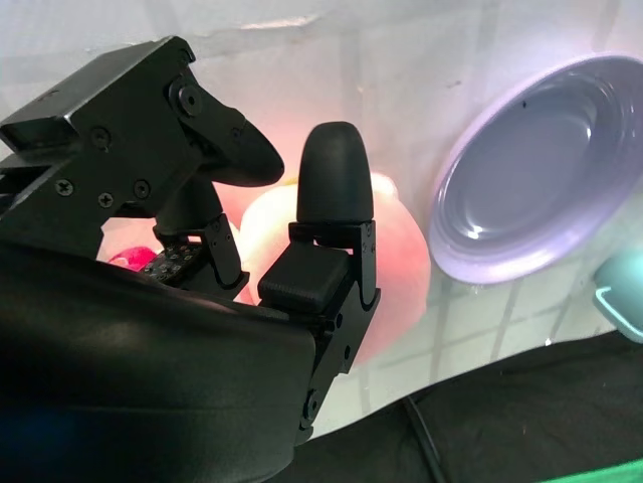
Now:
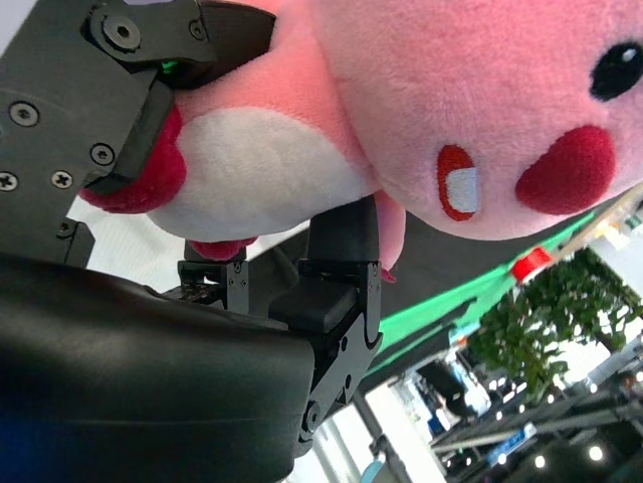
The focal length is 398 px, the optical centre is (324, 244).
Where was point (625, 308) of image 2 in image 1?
out of view
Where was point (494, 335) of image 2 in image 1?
out of view
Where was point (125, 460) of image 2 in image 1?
on the gripper
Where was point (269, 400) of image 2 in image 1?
on the gripper
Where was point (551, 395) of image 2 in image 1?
out of view
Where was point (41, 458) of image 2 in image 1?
on the gripper
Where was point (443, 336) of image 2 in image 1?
out of view
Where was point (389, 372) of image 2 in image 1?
out of view
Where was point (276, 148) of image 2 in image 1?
out of view
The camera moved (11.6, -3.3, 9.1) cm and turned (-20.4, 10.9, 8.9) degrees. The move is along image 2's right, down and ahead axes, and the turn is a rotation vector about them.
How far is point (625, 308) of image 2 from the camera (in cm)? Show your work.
In image 1: out of view, so can't triangulate
Estimated depth: about 347.9 cm
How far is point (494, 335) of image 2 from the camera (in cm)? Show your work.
In image 1: out of view, so can't triangulate
Estimated depth: about 384.7 cm
